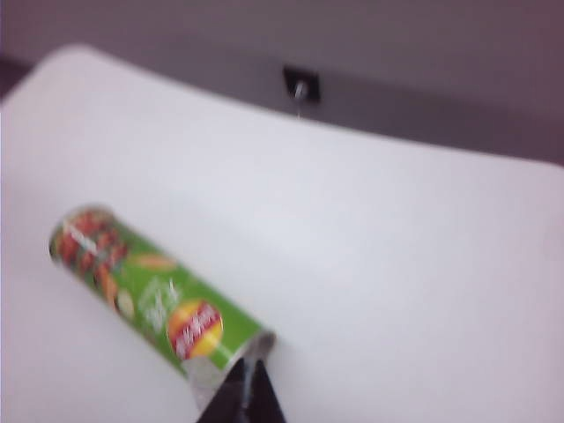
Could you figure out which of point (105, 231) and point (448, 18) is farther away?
point (448, 18)
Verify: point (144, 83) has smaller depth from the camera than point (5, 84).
yes
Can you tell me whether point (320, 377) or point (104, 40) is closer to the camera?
point (320, 377)
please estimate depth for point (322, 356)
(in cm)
33.9 cm
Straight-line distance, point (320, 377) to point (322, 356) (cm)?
1.7 cm
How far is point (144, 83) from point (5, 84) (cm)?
144.4 cm
